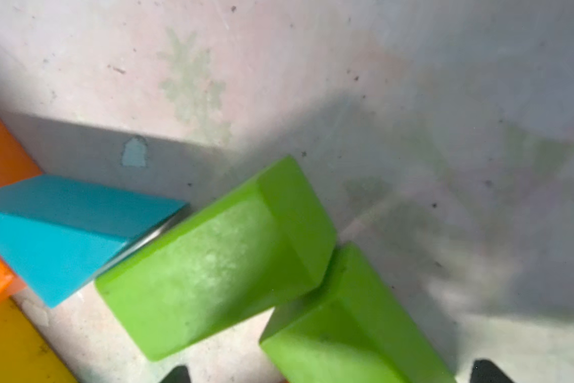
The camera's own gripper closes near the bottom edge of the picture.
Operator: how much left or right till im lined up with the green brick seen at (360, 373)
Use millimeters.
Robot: right: 10 mm
